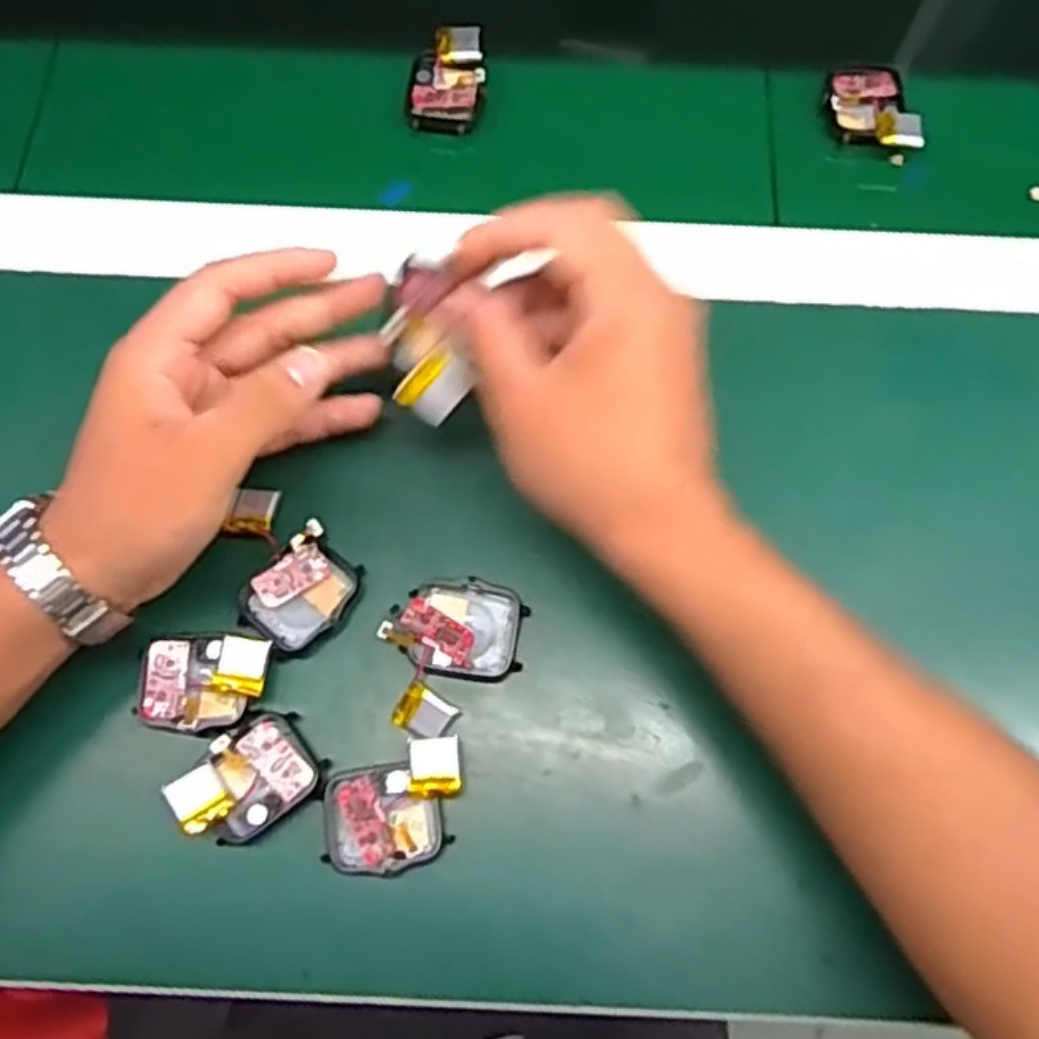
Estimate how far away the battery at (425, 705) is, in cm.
35.2
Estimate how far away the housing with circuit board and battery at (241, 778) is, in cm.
34.0
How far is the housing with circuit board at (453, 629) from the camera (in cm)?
36.2
